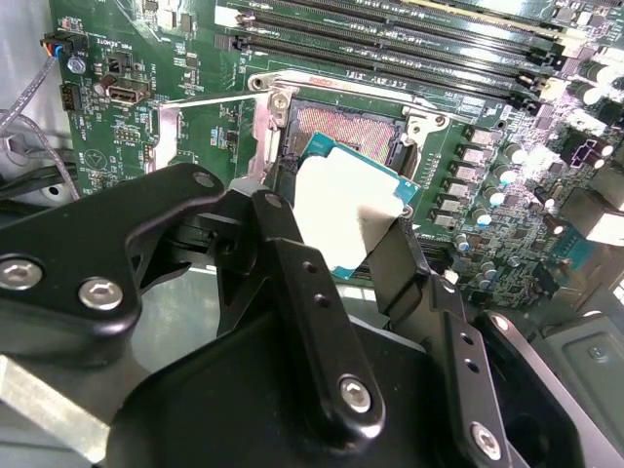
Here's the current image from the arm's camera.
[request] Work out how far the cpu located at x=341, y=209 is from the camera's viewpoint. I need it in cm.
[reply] 15 cm
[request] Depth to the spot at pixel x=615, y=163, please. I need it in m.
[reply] 0.20 m
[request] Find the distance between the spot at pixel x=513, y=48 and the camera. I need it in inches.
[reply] 7 in
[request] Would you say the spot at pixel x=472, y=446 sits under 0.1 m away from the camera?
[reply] yes
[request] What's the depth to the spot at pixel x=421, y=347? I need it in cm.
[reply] 10 cm
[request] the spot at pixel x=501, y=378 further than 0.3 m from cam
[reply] no
